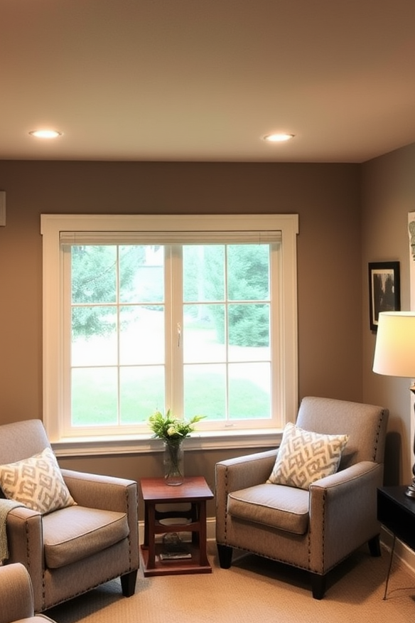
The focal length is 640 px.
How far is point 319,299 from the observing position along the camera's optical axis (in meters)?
4.44

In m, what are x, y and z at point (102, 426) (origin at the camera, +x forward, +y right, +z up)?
(4.28, -0.69, -0.75)

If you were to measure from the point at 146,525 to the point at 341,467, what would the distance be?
3.89 ft

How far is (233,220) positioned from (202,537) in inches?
76.4

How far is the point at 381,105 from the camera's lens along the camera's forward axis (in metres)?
2.74

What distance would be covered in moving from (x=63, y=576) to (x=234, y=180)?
253cm

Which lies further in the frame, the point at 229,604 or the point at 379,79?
the point at 229,604

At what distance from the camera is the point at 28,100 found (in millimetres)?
2472

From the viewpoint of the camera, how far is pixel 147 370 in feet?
14.2

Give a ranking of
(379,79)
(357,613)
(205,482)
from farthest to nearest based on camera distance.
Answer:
(205,482), (357,613), (379,79)

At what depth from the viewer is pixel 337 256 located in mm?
4436

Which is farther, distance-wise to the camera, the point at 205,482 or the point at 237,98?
the point at 205,482

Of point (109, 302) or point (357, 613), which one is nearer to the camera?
point (357, 613)

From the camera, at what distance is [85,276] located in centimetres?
417

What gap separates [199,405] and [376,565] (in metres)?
1.40

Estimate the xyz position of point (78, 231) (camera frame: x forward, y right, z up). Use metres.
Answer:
(4.03, -0.82, 0.51)

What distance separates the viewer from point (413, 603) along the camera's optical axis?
355 cm

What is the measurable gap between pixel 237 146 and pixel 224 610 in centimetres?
247

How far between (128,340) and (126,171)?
1110 mm

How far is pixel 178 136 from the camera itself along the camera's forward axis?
330cm

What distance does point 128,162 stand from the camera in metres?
4.07

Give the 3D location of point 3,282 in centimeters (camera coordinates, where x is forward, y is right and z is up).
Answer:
(397, -129, 18)

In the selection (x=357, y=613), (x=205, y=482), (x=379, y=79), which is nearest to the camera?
(x=379, y=79)
